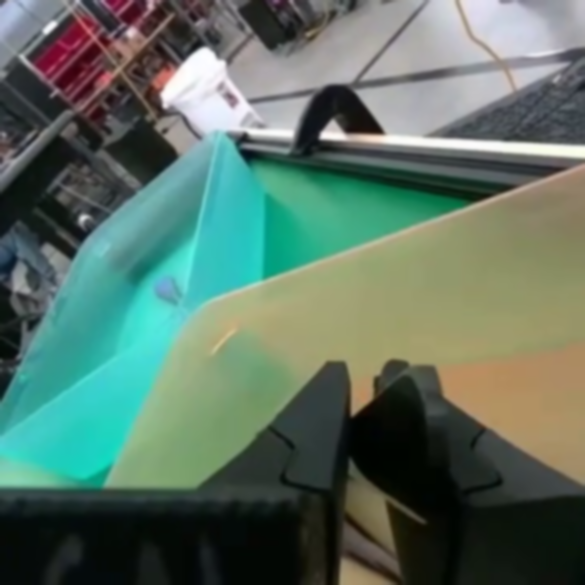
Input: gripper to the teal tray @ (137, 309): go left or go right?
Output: left
